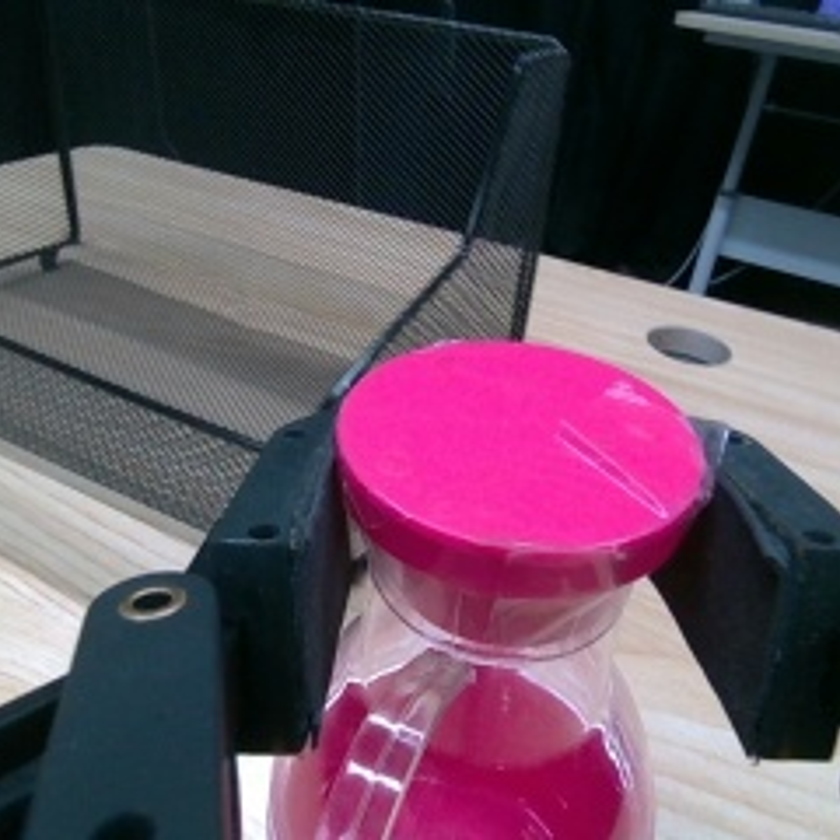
If you measured from the camera, would the basket at (68, 285) or the pink lid at (519, 460) be closer?
A. the pink lid
B. the basket
A

How distant is the basket at (68, 285) from the pink lid at (519, 460)?
A. 17.0 inches
B. 4.8 inches
C. 11.1 inches
D. 7.3 inches
A

Any idea how wide the pink lid at (519, 460) is?
A. 4.7 inches
B. 2.5 inches
C. 8.8 inches
D. 1.4 inches
D

